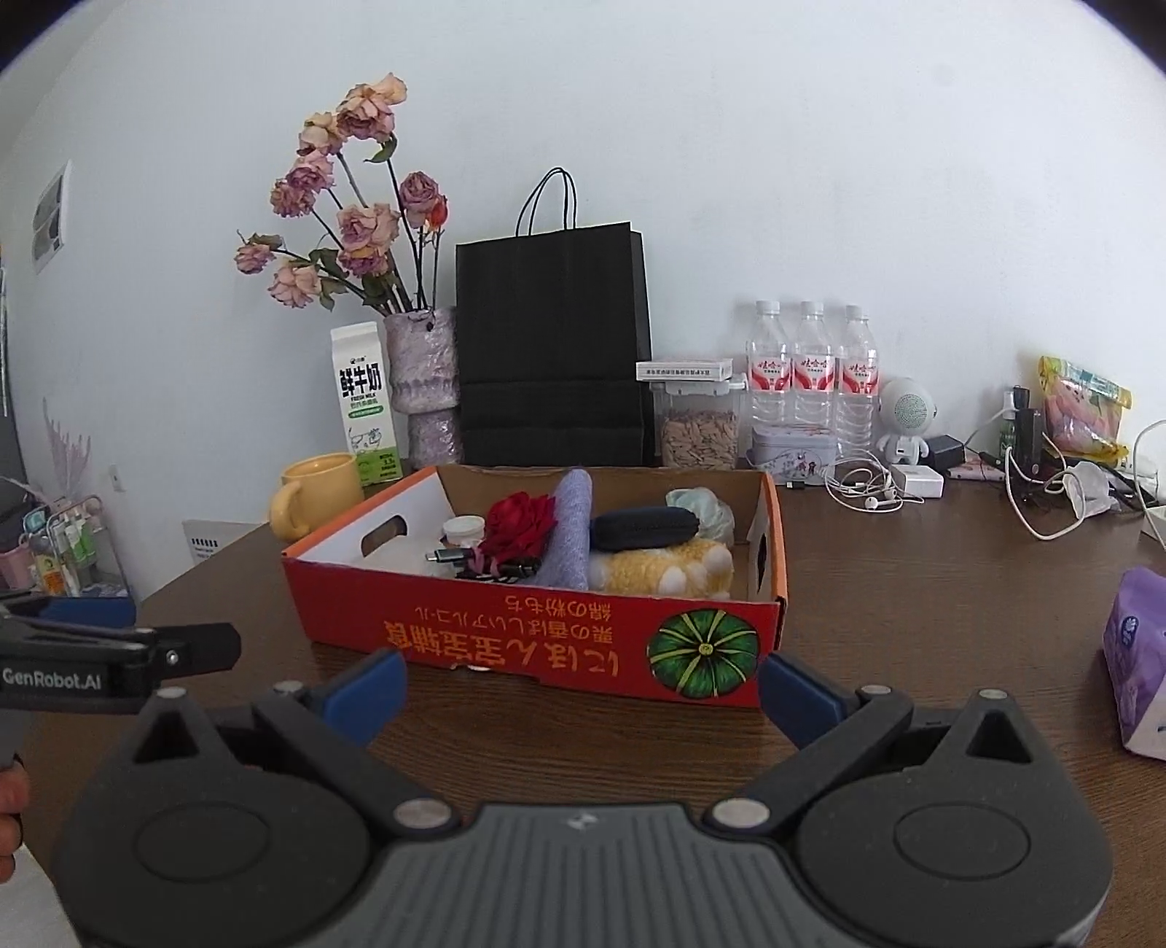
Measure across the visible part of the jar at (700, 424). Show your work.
Actual span ≈ 10.2 cm
Endpoints: (657, 428), (738, 421)
Apparent span = √((738 - 657)² + (428 - 421)²) = 81 px
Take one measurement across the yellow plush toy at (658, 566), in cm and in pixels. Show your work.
Actual span ≈ 9.5 cm
Endpoints: (589, 563), (733, 570)
Apparent span = √((733 - 589)² + (570 - 563)²) = 144 px
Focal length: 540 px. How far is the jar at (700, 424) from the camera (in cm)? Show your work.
Distance from the camera = focal length · actual span / apparent span = 540 · 10.2 / 81 = 68.0 cm
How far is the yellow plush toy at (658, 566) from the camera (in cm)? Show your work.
Distance from the camera = focal length · actual span / apparent span = 540 · 9.5 / 144 = 35.6 cm
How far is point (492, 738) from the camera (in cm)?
27.4
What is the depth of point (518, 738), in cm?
27.2
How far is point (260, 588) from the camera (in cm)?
45.3
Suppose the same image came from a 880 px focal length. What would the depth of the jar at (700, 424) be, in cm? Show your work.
Distance from the camera = focal length · actual span / apparent span = 880 · 10.2 / 81 = 110.8 cm
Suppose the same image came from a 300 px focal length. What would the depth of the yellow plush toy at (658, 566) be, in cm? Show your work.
Distance from the camera = focal length · actual span / apparent span = 300 · 9.5 / 144 = 19.8 cm
